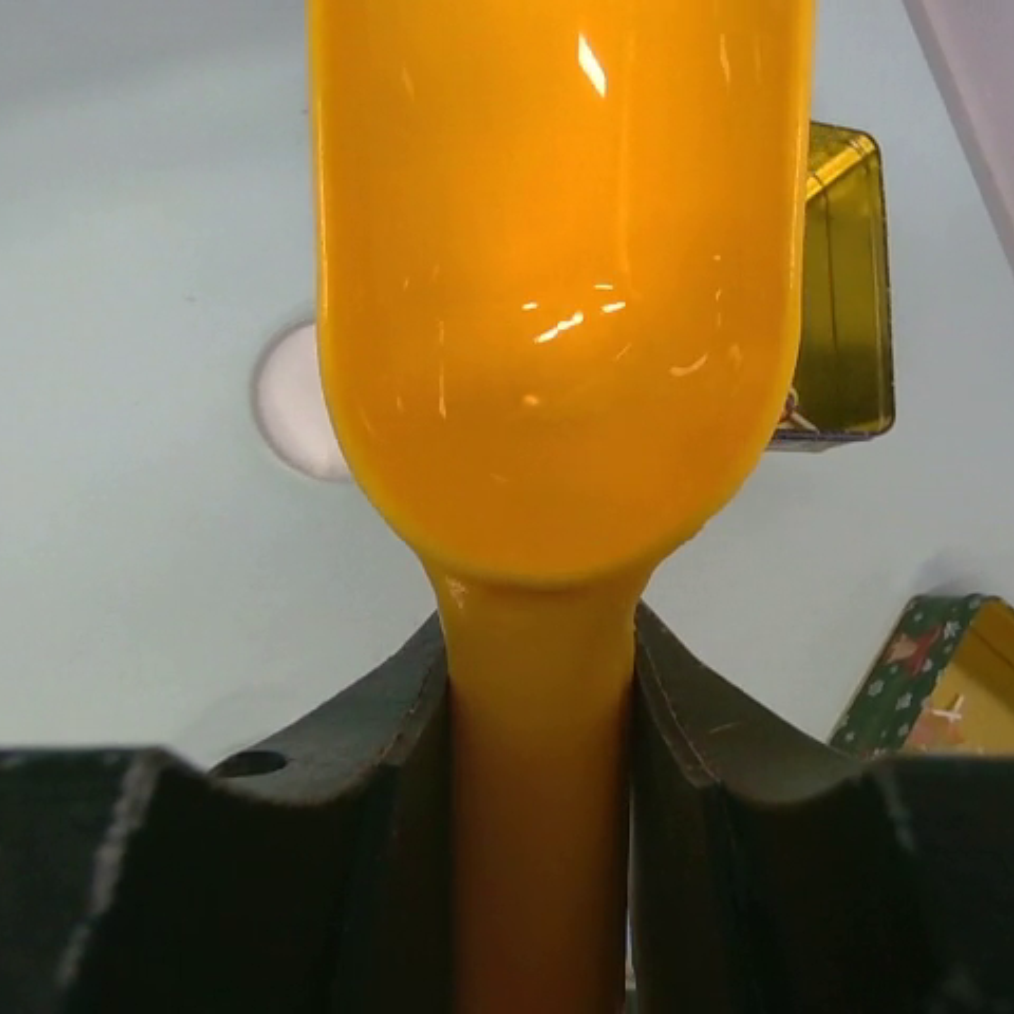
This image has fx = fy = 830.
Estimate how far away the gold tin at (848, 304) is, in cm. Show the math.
Real span ≈ 17.2 cm
Edge pixels: (831, 445), (870, 137)
Span in the image = √((870 − 831)² + (445 − 137)²) = 310 px
Distance = focal length × real span / span in the image = 830 × 17.2 / 310 = 46.1 cm
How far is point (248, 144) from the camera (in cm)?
40.6
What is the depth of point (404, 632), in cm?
40.6
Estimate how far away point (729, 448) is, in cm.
9.6
